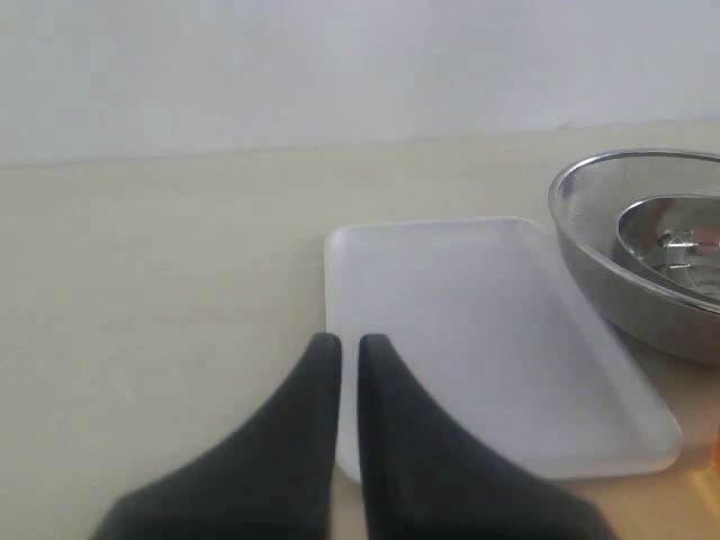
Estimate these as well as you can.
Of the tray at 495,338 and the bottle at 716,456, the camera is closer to the bottle.
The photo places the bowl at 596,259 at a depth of 33.0 centimetres.
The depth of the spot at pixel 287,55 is 62.0 centimetres.
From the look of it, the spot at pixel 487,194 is 57.6 centimetres from the camera.
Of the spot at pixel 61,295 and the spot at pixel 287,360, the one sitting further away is the spot at pixel 61,295.
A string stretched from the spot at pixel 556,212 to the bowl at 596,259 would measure 6.3 centimetres.
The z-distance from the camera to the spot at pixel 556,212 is 38.5 centimetres.
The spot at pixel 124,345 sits 39.2 centimetres from the camera.
